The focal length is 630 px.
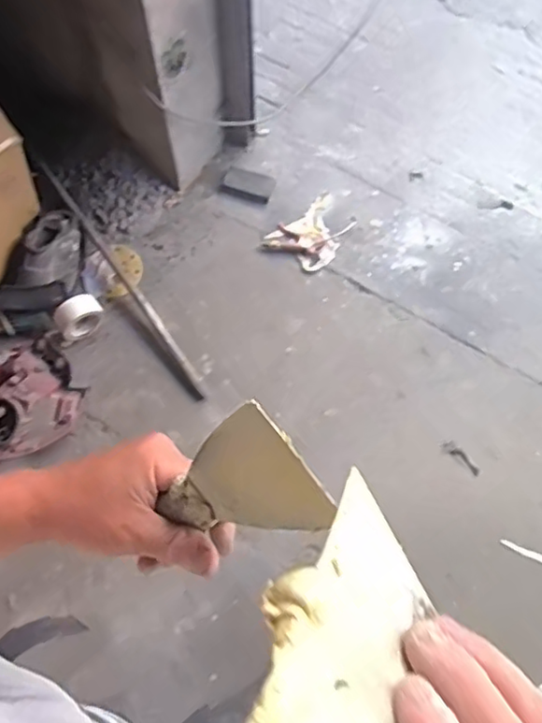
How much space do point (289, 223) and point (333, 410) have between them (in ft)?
1.559

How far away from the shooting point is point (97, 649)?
122.4 cm

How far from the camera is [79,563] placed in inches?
49.98

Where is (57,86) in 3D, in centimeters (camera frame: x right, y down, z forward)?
(-46.0, -59.1, 135.1)

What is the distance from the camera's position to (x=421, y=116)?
1.675 m

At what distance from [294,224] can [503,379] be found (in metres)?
0.610

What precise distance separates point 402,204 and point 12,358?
994mm

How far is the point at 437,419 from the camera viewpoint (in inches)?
54.89

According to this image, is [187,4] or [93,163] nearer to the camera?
[187,4]

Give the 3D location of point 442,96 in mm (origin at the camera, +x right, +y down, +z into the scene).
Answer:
(467, -720, 1710)

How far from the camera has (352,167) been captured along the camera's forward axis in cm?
161.9

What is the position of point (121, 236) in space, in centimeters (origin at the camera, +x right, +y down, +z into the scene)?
(-36.1, -30.3, 152.1)

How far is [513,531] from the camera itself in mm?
1342

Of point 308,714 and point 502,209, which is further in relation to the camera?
point 502,209

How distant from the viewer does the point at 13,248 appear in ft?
4.463

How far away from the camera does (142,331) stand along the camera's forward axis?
1459 mm

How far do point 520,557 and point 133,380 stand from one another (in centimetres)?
92.6

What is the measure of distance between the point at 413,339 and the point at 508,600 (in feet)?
1.940

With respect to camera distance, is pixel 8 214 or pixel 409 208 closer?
pixel 8 214

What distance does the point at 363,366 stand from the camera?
1441 millimetres

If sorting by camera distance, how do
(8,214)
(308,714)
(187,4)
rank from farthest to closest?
1. (8,214)
2. (187,4)
3. (308,714)

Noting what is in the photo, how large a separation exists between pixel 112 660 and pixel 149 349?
2.138 feet

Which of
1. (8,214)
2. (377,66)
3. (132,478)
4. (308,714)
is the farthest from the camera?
(377,66)
